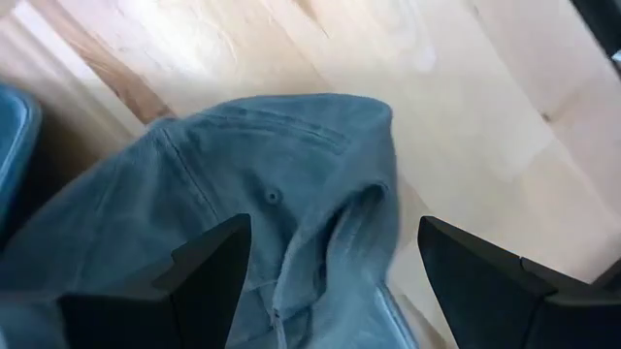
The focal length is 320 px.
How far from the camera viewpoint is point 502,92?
0.611 feet

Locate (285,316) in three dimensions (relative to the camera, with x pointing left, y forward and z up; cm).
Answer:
(1.4, 16.3, -7.3)

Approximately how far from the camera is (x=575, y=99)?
19.2 centimetres

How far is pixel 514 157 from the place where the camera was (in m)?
0.191

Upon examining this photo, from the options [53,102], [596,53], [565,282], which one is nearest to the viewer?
[565,282]

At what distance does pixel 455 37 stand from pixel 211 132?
0.483ft

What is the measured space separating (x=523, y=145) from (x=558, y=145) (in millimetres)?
24

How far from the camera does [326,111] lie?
6.62 inches

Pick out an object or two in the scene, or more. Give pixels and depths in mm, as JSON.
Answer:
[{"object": "light denim hat", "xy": [282, 184], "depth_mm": 169}]

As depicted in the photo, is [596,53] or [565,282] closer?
[565,282]

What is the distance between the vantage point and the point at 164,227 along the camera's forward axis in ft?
0.517

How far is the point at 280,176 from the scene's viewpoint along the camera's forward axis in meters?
0.168

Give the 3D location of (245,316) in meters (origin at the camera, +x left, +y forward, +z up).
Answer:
(0.037, 0.170, -0.076)

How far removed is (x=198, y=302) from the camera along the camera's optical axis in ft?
0.218

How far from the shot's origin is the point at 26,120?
0.468 feet

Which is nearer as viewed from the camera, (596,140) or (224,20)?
(224,20)

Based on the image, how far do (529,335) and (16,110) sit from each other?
21.0cm

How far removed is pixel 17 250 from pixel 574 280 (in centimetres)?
20.6
